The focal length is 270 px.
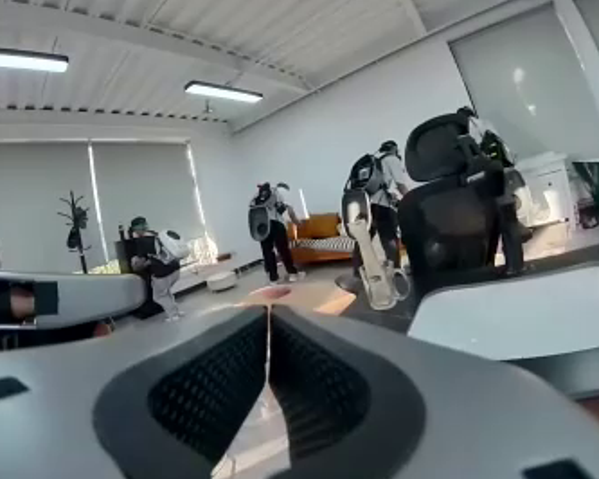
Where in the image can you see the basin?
(527, 308)

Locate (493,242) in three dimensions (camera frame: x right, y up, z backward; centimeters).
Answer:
(71.7, -3.9, -91.7)

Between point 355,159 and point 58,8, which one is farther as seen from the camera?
point 355,159

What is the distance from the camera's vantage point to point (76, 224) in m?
2.66

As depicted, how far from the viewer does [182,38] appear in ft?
6.71

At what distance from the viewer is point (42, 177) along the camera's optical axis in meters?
2.62

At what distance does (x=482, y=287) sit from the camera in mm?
582

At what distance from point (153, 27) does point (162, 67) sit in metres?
0.71

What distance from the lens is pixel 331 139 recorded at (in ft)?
13.20

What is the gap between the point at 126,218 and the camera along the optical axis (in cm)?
354.2

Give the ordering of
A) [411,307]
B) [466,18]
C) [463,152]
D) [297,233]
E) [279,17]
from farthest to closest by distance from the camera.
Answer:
[297,233]
[466,18]
[279,17]
[463,152]
[411,307]

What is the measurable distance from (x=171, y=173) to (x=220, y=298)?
2183 mm

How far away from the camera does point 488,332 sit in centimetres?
43.7

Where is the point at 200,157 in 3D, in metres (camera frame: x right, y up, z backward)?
(-1.735, 1.391, -4.382)

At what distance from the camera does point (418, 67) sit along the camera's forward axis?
3039 millimetres

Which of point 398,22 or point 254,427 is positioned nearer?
point 254,427

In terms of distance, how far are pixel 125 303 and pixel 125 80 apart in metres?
3.50

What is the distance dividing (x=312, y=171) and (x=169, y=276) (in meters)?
2.73
